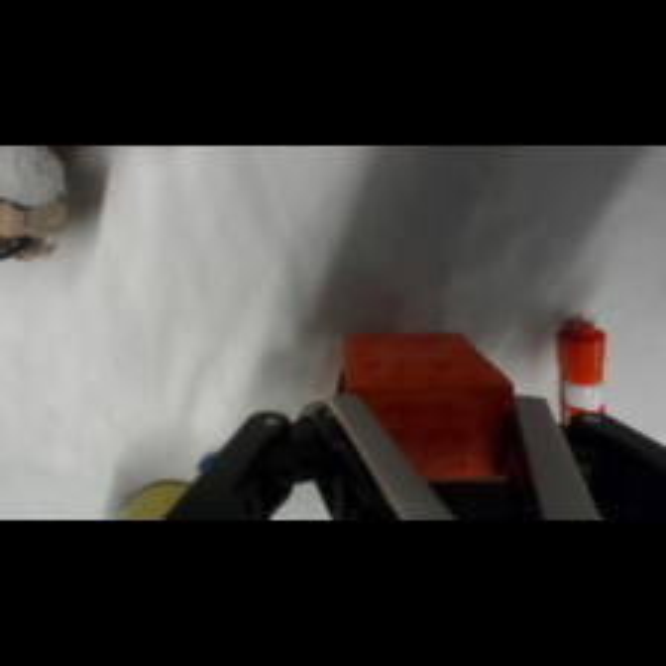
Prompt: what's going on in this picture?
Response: a robot gripper has its jaws around a red block over a white cloth-like surface, with a red and white marker-like item on the right, a grey and brown object at the top left and part of something yellow at the bottom.

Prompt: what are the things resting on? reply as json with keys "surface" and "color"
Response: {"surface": "cloth-like sheet", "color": "white"}

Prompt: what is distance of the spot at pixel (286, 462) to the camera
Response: 0.106 meters.

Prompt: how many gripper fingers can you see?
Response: two fingers

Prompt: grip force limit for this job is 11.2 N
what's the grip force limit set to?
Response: 11.2 N

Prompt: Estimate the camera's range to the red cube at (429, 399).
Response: 0.116 meters.

